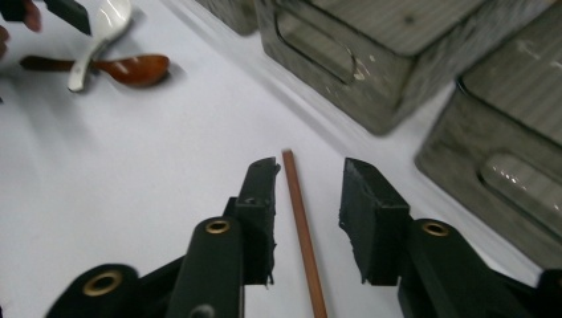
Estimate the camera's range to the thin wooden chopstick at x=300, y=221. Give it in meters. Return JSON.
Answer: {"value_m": 0.186}
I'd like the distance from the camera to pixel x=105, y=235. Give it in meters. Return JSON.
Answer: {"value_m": 0.203}
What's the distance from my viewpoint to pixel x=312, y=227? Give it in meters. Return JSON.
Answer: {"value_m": 0.188}
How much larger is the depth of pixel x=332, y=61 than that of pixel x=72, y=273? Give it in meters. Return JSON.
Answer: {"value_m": 0.066}
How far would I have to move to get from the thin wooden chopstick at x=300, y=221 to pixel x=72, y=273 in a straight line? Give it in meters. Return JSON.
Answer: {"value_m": 0.157}
